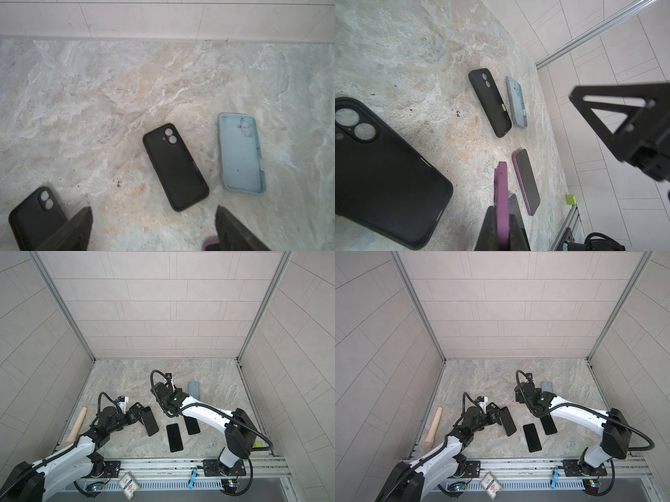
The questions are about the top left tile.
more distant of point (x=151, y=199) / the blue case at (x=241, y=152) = the blue case at (x=241, y=152)
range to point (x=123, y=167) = 10.4in
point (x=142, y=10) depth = 15.5in
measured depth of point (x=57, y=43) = 15.9in
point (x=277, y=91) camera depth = 15.0in
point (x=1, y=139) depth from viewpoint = 10.4in
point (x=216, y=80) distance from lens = 15.1in
